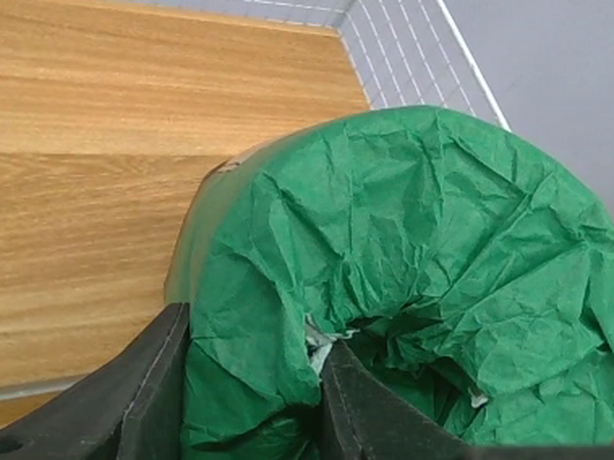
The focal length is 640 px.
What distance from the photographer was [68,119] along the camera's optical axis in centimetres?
27.1

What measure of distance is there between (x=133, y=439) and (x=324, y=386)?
37mm

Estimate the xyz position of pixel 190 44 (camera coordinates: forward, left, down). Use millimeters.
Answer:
(328, 60, -95)

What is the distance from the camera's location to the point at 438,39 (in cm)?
32.4

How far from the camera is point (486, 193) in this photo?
0.131 metres

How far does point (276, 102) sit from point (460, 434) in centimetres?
23.3

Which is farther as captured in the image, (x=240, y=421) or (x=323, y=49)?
(x=323, y=49)

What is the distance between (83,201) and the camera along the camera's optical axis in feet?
0.832

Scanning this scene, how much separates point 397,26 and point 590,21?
0.284 metres

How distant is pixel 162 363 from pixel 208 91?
23.4cm

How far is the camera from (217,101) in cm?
31.6

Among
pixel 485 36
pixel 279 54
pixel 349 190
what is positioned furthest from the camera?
pixel 485 36

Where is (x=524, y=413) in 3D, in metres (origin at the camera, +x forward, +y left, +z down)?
(0.135, -0.046, 0.039)

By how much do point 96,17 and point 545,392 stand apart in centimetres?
26.9

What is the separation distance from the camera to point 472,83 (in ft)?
1.006

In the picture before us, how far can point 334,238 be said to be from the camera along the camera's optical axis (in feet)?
0.394

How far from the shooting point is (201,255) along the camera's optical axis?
12.2 centimetres

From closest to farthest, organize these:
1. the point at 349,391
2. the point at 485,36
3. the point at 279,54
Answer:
the point at 349,391 < the point at 279,54 < the point at 485,36

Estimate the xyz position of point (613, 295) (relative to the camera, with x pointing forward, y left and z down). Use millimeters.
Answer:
(136, -65, 14)

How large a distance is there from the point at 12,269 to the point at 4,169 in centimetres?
4.4

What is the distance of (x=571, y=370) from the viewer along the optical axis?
13.7cm

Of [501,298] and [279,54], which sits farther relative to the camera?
[279,54]
